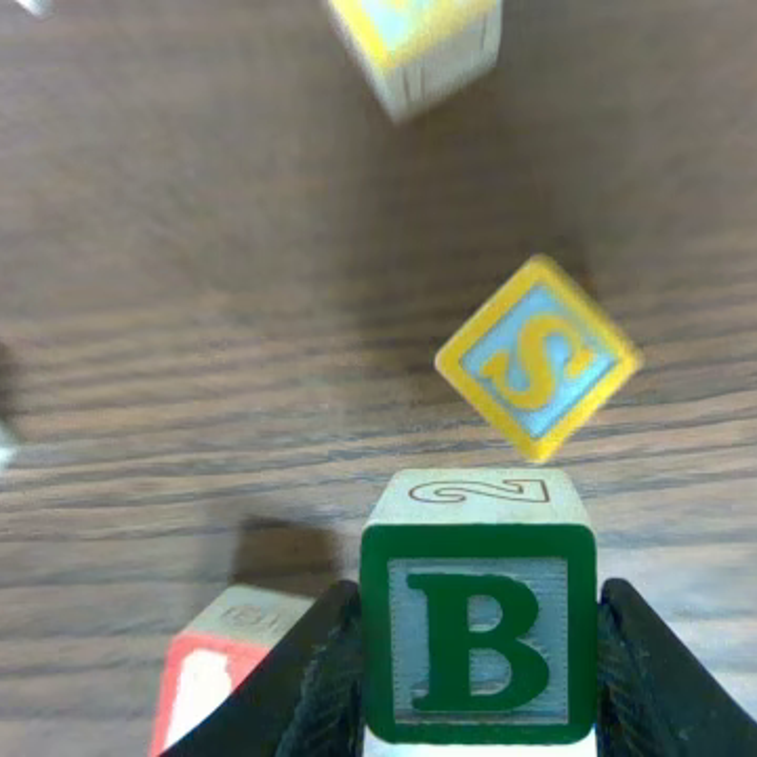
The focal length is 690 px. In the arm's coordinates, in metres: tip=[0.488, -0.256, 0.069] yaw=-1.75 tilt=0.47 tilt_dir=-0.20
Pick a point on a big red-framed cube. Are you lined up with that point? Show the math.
Big red-framed cube: pixel (226, 640)
Going straight down, the gripper lands at: (461, 620)
Gap right in the image ≈ -0.046 m
Gap up in the image ≈ -0.020 m
Image right, in the arm's axes = (cos(yaw), sin(yaw)) = (cos(-1.75), sin(-1.75)) = (-0.178, -0.984)
Image up, in the arm's axes = (-sin(yaw), cos(yaw)) = (0.984, -0.178)
Move = gap right × image right + gap up × image up = -0.046 × (-0.178, -0.984) + (-0.020) × (0.984, -0.178) = (-0.011, 0.049) m
Target = tip + move = (0.488, -0.256) + (-0.011, 0.049) = (0.477, -0.207) m
Length of the move = √((-0.011)² + 0.049²) = 0.050 m
Lined up (within 0.02 m)? 0.050 ≥ 0.02, so no
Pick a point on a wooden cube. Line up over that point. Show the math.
Wooden cube: pixel (478, 579)
Going straight down, the gripper lands at: (461, 620)
Gap right in the image ≈ 0.002 m
Gap up in the image ≈ 0.010 m
Image right, in the arm's axes = (cos(yaw), sin(yaw)) = (cos(-1.75), sin(-1.75)) = (-0.178, -0.984)
Image up, in the arm's axes = (-sin(yaw), cos(yaw)) = (0.984, -0.178)
Move = gap right × image right + gap up × image up = 0.002 × (-0.178, -0.984) + 0.010 × (0.984, -0.178) = (0.009, -0.004) m
Target = tip + move = (0.488, -0.256) + (0.009, -0.004) = (0.497, -0.260) m
Length of the move = √(0.009² + (-0.004)²) = 0.010 m
Lined up before the move (within 0.02 m)? 0.010 < 0.02, so yes
